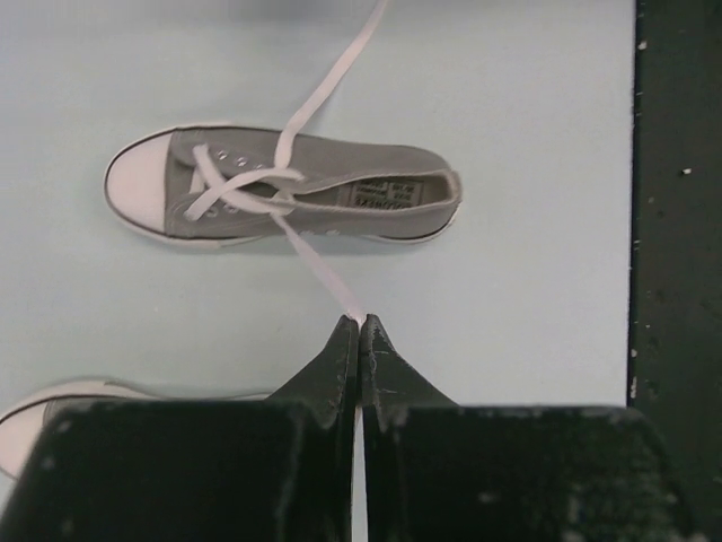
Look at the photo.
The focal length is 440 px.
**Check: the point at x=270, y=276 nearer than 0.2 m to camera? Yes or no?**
No.

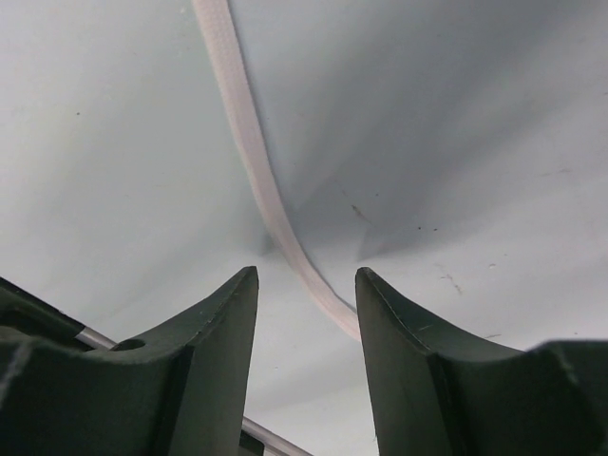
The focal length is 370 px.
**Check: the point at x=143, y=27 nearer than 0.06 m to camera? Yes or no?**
No.

